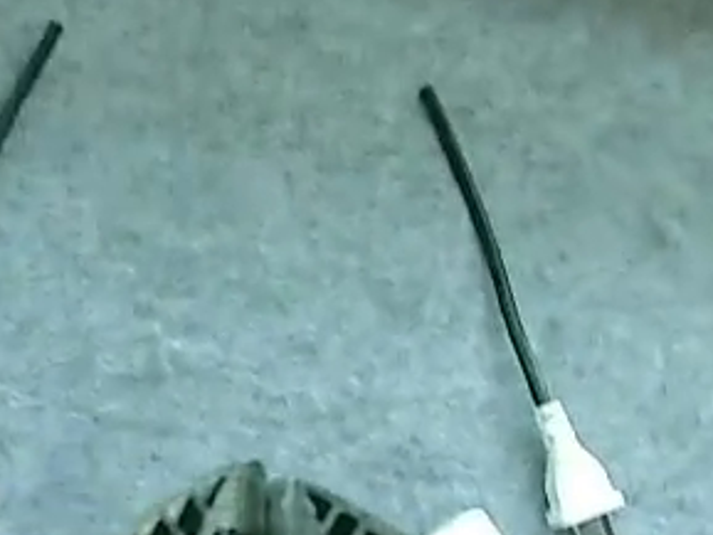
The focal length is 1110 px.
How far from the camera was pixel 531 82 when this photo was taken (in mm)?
425

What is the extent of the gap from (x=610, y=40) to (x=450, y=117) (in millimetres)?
79

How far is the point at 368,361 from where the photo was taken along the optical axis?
0.369m

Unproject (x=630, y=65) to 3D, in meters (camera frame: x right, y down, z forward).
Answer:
(0.107, -0.079, 0.437)

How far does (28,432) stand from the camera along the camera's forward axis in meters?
0.339

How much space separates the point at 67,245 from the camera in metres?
0.363

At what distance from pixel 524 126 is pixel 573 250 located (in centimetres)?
5.1

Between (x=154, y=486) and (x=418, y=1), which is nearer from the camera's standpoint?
(x=154, y=486)

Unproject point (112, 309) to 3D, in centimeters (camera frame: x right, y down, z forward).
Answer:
(-7.9, 1.4, 35.8)

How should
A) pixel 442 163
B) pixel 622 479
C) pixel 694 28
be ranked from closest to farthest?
1. pixel 622 479
2. pixel 442 163
3. pixel 694 28

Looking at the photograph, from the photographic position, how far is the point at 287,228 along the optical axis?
0.382m

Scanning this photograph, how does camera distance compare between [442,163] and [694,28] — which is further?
[694,28]

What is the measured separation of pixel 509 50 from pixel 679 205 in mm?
88

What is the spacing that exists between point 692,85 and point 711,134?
0.022m

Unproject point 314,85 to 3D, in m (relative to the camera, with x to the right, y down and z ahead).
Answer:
(-0.015, -0.066, 0.406)

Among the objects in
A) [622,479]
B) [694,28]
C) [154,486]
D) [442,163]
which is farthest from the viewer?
[694,28]

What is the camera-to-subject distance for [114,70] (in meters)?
0.392

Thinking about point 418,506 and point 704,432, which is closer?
point 418,506

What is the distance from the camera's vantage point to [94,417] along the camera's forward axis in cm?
34.4

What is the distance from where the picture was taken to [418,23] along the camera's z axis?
42.6cm

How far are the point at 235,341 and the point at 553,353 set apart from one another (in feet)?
0.362

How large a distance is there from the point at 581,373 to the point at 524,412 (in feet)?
0.086

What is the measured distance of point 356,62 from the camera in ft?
1.357
